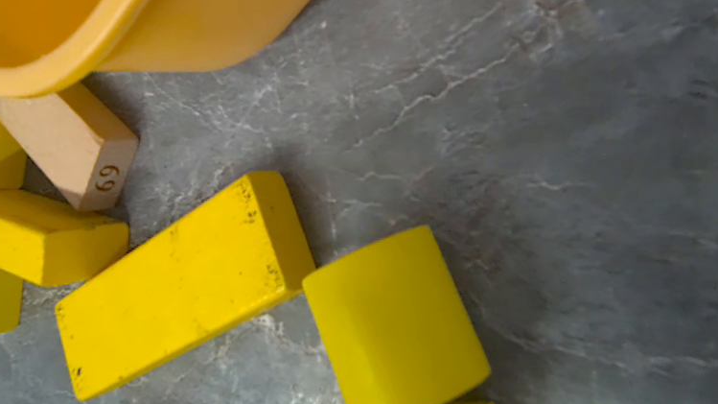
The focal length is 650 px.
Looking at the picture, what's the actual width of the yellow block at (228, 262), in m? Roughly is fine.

0.03 meters

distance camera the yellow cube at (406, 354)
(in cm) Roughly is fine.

12 centimeters

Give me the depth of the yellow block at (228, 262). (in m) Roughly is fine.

0.16 meters

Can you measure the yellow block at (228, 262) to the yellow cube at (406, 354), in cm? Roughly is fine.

6 centimeters

